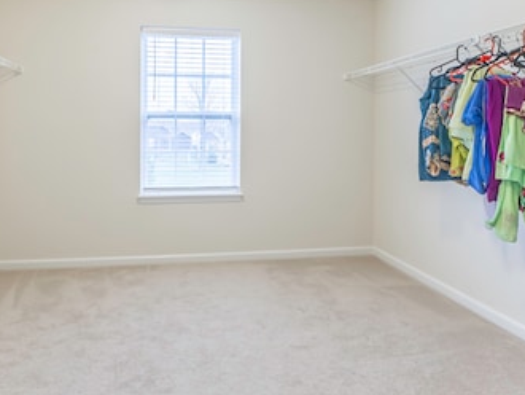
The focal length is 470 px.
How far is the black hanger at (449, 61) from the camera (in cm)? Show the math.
Opposite edges: (430, 75), (466, 44)
Real size ≈ 33.8 cm
Size in the image = √((466 - 430)² + (75 - 44)²) = 48 px
Distance from the camera = focal length · real size / size in the image = 470 · 33.8 / 48 = 331.0 cm
